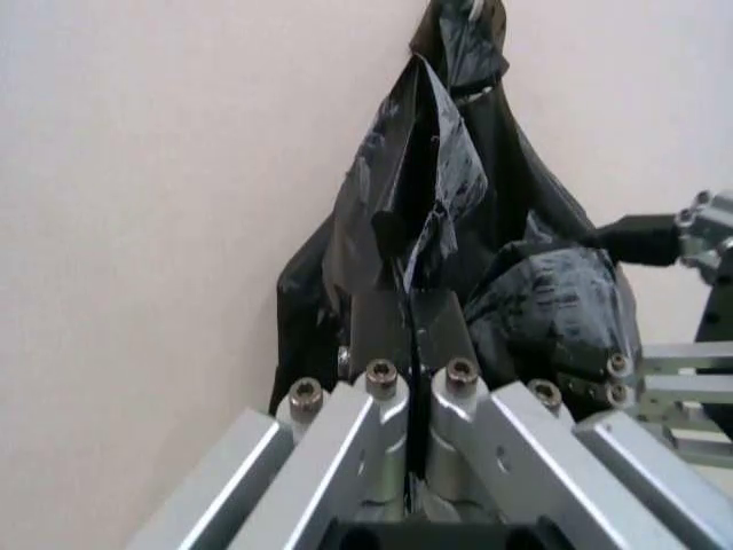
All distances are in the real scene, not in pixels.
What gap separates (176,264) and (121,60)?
109 mm

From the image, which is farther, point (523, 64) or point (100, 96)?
point (523, 64)

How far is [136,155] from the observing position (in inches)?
10.26

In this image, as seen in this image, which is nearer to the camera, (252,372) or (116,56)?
(116,56)

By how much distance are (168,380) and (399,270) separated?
0.237m

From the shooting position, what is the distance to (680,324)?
1.577ft

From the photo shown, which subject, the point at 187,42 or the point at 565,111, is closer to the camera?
the point at 187,42

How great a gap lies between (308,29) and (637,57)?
1.157ft

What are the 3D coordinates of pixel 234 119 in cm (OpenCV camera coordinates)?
(-9.8, -8.8, 27.8)

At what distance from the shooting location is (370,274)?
0.476 feet

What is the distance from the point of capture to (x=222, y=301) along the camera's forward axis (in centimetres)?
29.5

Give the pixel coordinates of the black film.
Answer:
(424,185)

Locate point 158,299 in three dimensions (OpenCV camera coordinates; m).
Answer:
(-0.156, 0.013, 0.280)

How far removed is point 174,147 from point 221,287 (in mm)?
84

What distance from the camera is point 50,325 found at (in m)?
0.260

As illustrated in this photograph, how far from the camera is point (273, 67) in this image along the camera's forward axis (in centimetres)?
28.0

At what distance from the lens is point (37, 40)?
0.233 m

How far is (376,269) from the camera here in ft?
0.471
